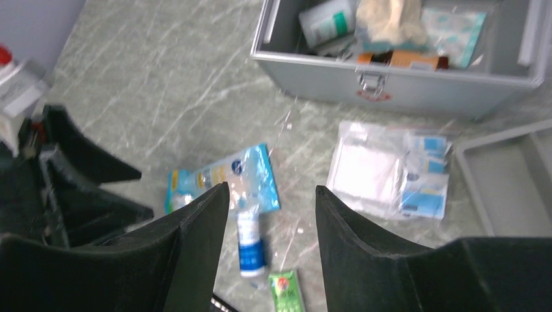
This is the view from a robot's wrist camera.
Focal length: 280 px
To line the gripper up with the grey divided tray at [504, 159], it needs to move 0.257 m to the right.
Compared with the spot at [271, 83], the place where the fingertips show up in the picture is lower.
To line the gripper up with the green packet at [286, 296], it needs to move 0.013 m to the right.
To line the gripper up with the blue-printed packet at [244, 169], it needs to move 0.046 m to the left.
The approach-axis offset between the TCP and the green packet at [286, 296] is 0.008 m.
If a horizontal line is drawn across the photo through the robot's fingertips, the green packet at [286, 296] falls below it.
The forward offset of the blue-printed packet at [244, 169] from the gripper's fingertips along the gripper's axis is 0.158 m.
